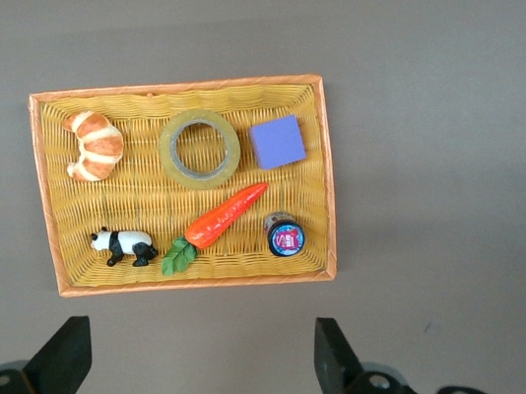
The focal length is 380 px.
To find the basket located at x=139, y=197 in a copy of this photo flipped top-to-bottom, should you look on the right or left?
left
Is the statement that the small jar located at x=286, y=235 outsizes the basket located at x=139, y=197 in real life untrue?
yes
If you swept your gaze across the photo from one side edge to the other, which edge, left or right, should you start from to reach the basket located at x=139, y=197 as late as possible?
right
